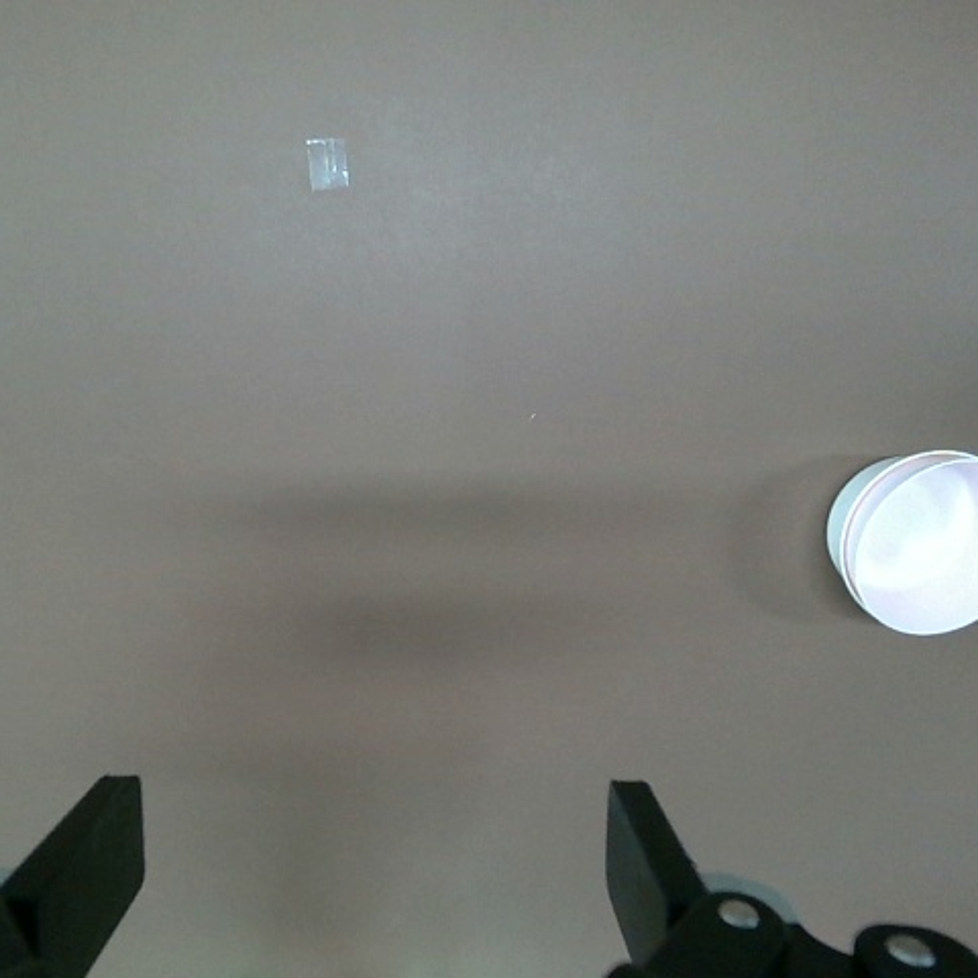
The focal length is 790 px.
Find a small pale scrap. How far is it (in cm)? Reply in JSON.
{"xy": [329, 164], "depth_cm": 50.0}
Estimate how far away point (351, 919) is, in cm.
62.9
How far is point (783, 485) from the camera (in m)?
0.542
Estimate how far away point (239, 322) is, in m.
0.523
